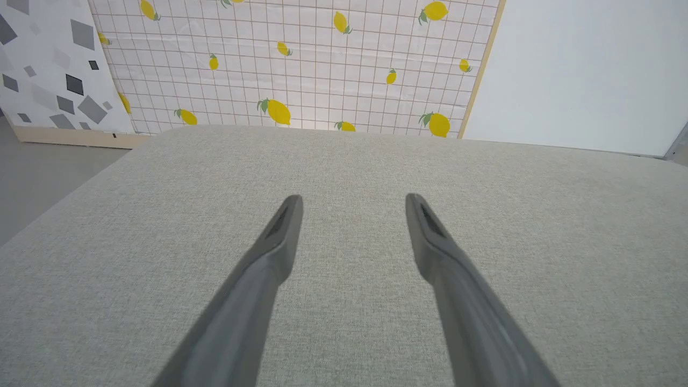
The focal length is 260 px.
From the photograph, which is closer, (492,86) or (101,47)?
(101,47)

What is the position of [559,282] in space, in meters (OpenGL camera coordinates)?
(0.182, -0.082, -0.215)

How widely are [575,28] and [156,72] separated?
1392 mm

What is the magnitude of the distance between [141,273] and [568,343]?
31.7cm

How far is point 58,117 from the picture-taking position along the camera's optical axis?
3.028 ft

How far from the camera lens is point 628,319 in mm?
193

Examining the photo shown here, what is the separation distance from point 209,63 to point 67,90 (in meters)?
0.533

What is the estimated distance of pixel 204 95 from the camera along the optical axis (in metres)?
0.874

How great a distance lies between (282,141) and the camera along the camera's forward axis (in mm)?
397

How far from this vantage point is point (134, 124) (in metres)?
0.939

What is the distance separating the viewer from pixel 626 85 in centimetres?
96.3

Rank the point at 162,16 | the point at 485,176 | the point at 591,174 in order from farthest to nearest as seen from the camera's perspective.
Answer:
the point at 162,16, the point at 591,174, the point at 485,176

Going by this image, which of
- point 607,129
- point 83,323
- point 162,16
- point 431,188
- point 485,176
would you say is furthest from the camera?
point 607,129

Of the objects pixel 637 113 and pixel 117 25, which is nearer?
pixel 117 25

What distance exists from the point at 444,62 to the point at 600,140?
0.876 metres

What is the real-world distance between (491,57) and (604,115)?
576mm

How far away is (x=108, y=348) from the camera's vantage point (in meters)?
0.159

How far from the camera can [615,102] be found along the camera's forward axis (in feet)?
3.284

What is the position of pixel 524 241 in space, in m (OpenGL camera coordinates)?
(0.175, -0.055, -0.250)

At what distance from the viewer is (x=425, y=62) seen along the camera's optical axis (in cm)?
80.2

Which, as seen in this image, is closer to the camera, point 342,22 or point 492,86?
point 342,22

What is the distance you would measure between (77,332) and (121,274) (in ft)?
0.149

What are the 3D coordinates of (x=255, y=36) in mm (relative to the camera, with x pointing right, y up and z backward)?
(-257, 435, -772)
